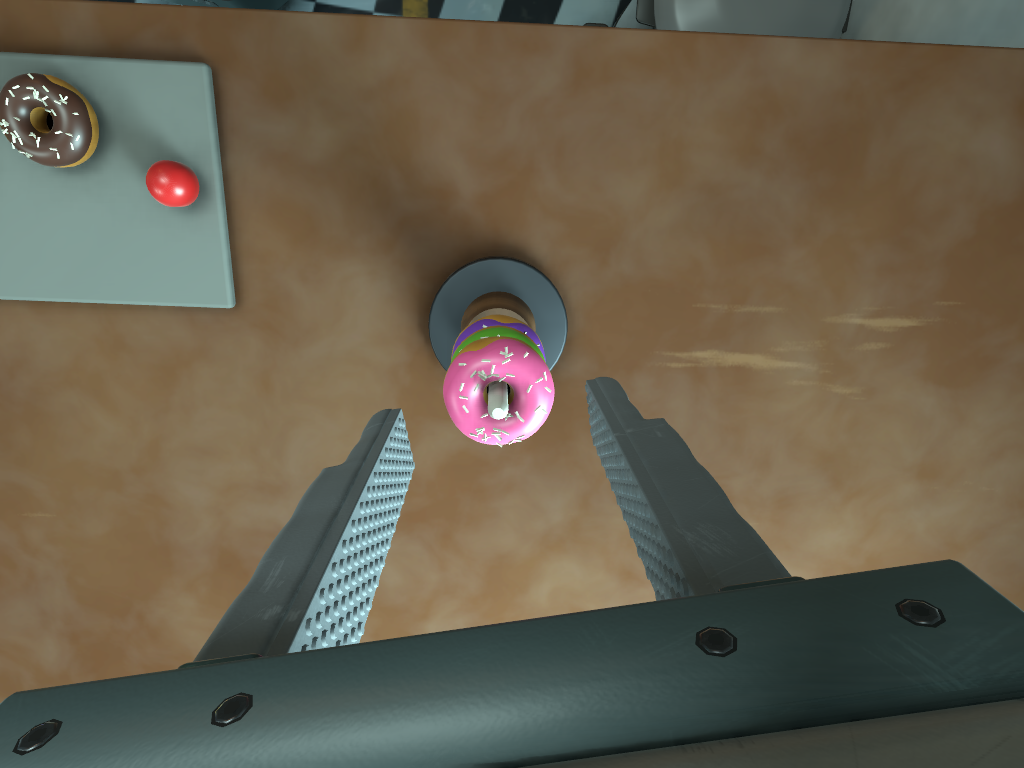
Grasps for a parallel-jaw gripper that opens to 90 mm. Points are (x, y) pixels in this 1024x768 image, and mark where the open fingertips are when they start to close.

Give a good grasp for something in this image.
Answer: [[419, 387], [577, 387]]

